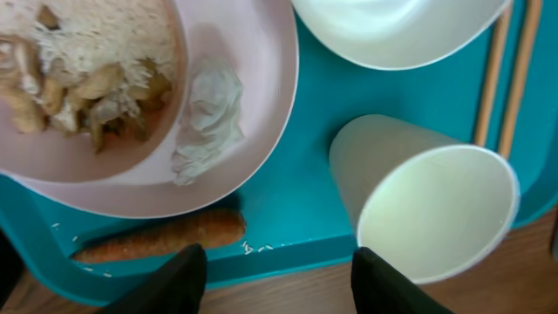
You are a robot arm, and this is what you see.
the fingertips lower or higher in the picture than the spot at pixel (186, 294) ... higher
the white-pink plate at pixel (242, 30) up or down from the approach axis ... up
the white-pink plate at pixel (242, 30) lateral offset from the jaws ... 21 millimeters to the left
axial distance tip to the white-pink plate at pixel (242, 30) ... 108 millimeters
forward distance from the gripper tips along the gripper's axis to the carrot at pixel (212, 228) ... 77 millimeters
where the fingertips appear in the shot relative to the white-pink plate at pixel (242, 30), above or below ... below
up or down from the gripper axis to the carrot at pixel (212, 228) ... down
